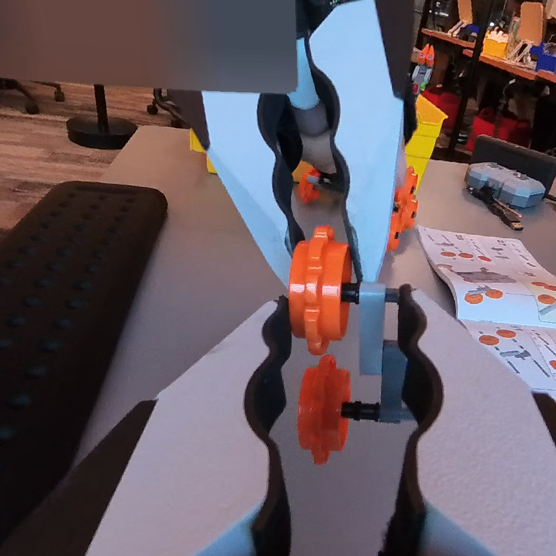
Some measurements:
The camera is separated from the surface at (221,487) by 7.4 cm.
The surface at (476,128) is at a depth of 373.5 cm.
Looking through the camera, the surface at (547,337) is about 34.5 cm away.
